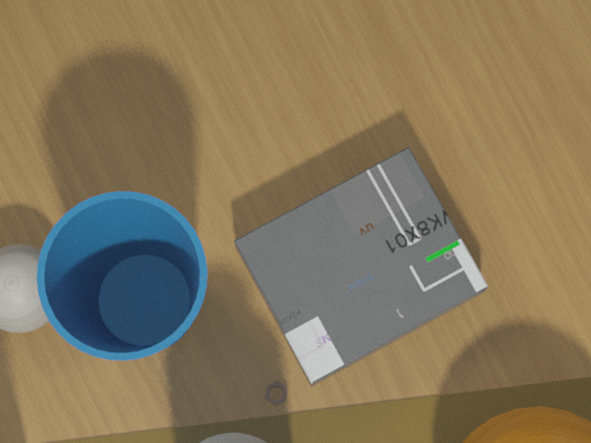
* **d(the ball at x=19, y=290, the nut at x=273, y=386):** 4.8 inches
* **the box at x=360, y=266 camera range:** 27.7 inches
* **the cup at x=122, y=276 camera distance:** 28.6 inches
